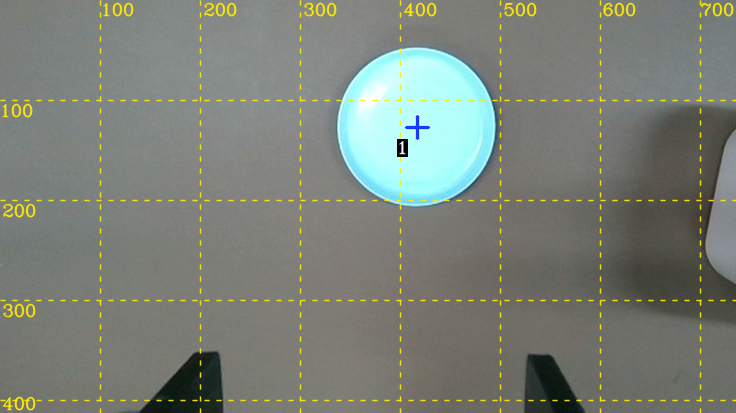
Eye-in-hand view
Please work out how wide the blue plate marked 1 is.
roughly 7.4 inches
